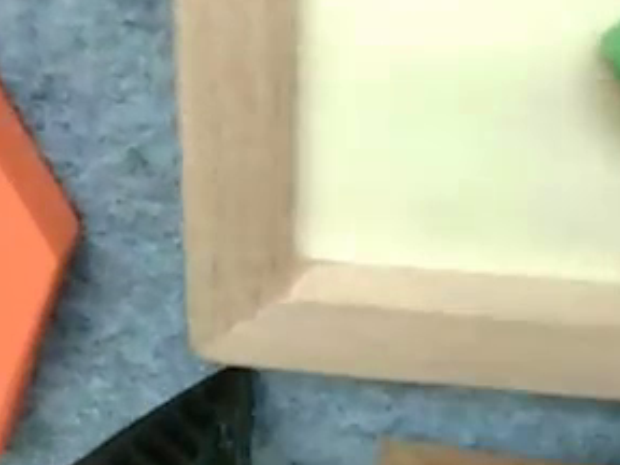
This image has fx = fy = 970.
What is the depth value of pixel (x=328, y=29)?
The picture puts pixel (x=328, y=29) at a depth of 9.0 cm.
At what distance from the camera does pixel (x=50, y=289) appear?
Pixel (x=50, y=289) is at a depth of 10.1 cm.
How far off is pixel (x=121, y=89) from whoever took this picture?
The scene depth at pixel (x=121, y=89) is 9.8 cm.
